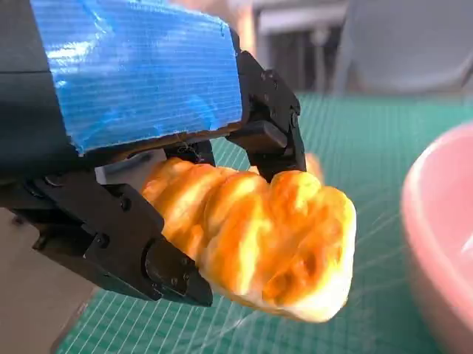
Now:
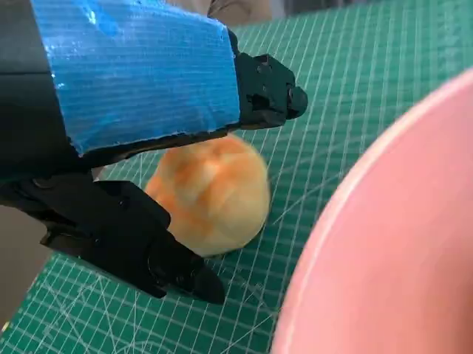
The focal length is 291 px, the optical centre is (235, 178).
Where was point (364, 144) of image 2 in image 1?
[367, 179]
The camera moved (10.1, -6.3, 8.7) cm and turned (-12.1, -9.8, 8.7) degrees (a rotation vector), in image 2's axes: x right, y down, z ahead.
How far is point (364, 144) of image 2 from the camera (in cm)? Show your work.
In image 1: (367, 179)
Lens distortion: small
Corrected for the turn = (367, 179) rotated by (12.1, 9.8, -8.7) degrees = (432, 86)
Shift in x = 432 - 364 = 68 px
Pixels from centre = 432 - 235 = 197 px
Depth = (focal length * move right - pixels from centre * move ahead) / shift = (291 * 10.1 - 197 * 8.7) / 68 = (2939.1 - 1713.9) / 68 = 1225.2 / 68 = 18.0 cm
